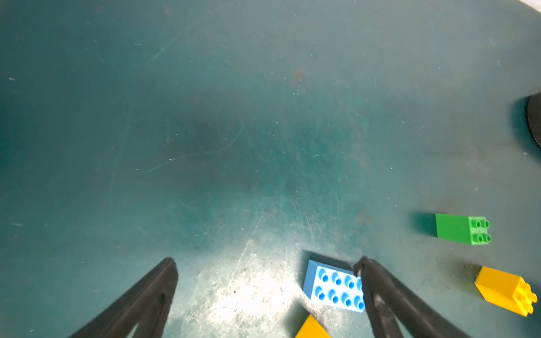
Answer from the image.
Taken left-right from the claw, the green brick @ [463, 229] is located 24.5 cm right.
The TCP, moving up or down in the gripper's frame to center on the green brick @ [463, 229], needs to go 8.7 cm down.
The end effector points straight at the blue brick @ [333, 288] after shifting 6.7 cm right and 10.3 cm down.
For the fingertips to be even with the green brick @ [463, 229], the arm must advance 11.5 cm.
